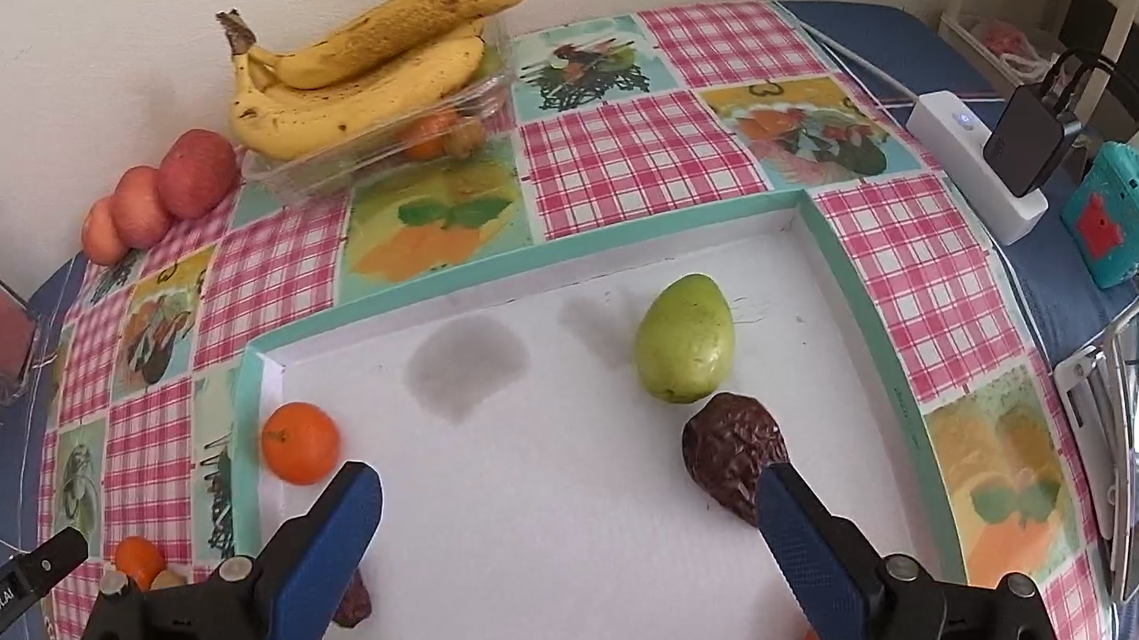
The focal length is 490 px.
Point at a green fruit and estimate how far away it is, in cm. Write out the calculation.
Location: (687, 327)
Opposite edges: (685, 276), (685, 402)
Apparent span = 402 − 276 = 126 px
Actual span ≈ 4.9 cm
Depth = focal length × actual span / apparent span = 490 × 4.9 / 126 = 19.1 cm
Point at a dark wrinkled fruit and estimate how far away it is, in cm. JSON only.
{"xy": [731, 440], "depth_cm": 15.7}
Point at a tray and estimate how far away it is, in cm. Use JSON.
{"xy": [564, 593], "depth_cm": 17.1}
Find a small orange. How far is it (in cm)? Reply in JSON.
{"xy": [297, 437], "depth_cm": 18.4}
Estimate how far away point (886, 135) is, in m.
0.25
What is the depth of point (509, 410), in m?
0.21
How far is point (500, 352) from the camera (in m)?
0.22
